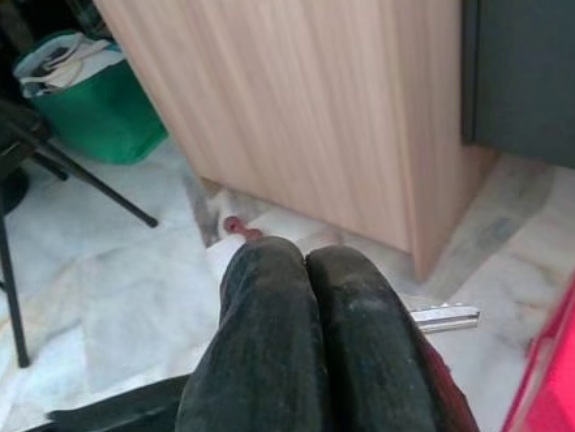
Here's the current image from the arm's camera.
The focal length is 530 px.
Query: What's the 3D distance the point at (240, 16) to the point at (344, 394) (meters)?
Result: about 0.699 m
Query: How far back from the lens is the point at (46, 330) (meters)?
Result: about 1.138 m
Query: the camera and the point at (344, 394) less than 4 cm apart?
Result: no
